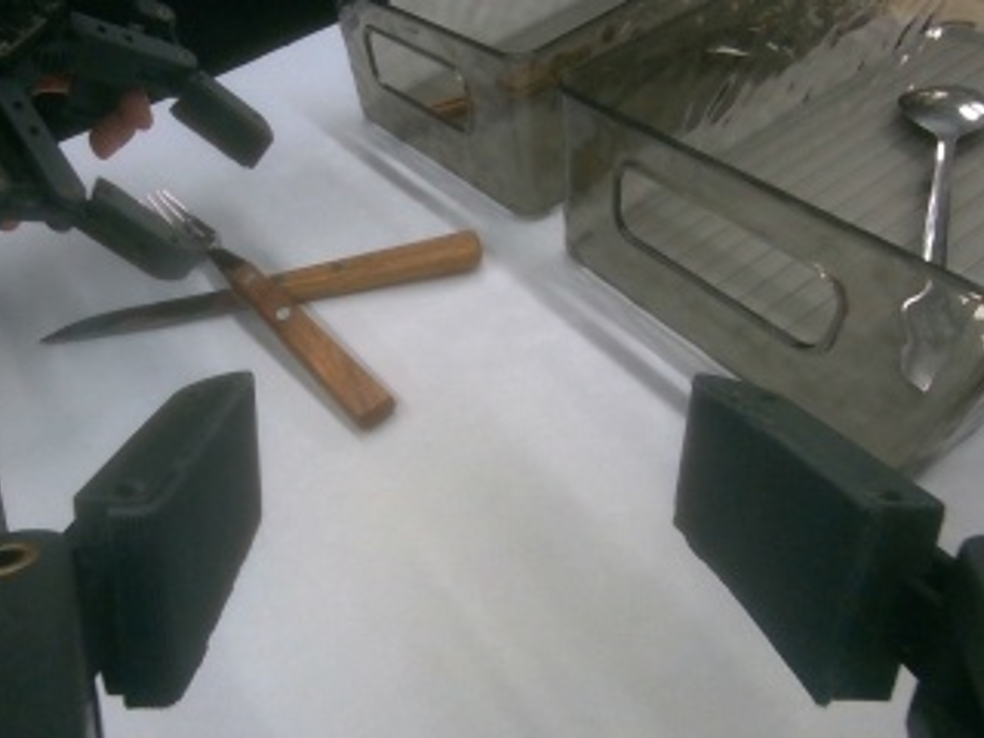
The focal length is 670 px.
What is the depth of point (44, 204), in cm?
22.0
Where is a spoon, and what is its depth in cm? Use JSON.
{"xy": [954, 112], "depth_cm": 28.7}
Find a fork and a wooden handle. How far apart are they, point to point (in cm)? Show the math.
Fork: pixel (352, 385), depth ≈ 24.5 cm
Wooden handle: pixel (447, 253), depth ≈ 28.0 cm
Difference across the image ≈ 6.6 cm
Depth difference = 28.0 - 24.5 = 3.5 cm
Distance = √(difference across the image² + depth difference²) = √(6.6² + 3.5²) = 7.5 cm
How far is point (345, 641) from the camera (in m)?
0.196
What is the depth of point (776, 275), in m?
0.254
